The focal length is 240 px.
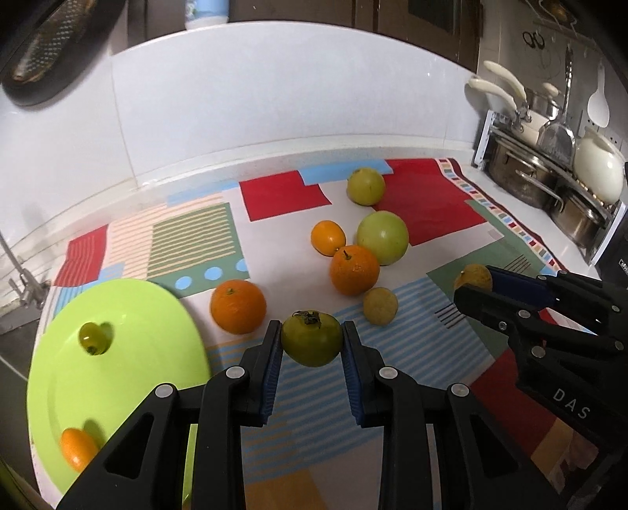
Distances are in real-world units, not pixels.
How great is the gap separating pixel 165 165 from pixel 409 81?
41.9 cm

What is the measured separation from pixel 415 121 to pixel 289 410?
48.8 cm

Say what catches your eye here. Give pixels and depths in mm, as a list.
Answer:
- large pale-green fruit (382, 236): 198 mm
- dry brown calyx (311, 318): 106 mm
- yellow-green fruit (366, 185): 275 mm
- lime-green plastic plate (148, 376): 133 mm
- small yellow fruit (379, 306): 168 mm
- patterned cloth (275, 255): 233 mm

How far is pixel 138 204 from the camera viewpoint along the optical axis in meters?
0.269

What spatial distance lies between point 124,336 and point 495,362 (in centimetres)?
31.5

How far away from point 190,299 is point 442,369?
21.4 cm

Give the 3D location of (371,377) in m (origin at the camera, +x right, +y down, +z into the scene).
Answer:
(0.021, 0.039, 0.076)

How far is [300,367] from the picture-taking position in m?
0.155

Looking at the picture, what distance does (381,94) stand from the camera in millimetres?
311

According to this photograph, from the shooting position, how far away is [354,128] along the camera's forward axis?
1.130 ft

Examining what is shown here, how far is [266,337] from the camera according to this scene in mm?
101

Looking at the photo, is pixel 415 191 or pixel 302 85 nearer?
pixel 302 85

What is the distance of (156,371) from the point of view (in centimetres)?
13.6

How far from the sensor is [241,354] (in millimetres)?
160

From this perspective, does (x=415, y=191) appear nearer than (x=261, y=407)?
No

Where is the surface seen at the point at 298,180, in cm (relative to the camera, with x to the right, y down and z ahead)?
(-1.8, -12.0, 32.0)

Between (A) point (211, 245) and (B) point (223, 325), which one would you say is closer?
(B) point (223, 325)

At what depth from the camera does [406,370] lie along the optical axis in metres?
0.152
